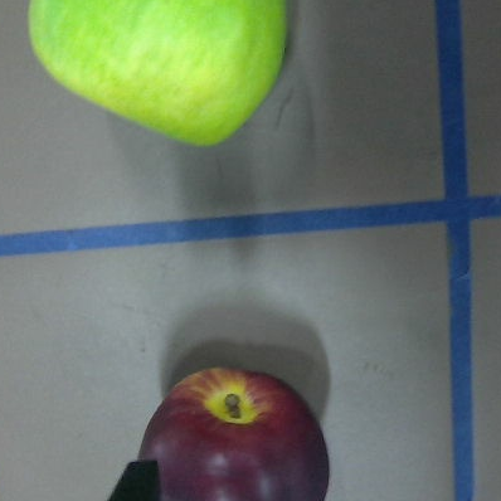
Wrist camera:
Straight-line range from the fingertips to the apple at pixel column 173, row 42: 0.13 m.
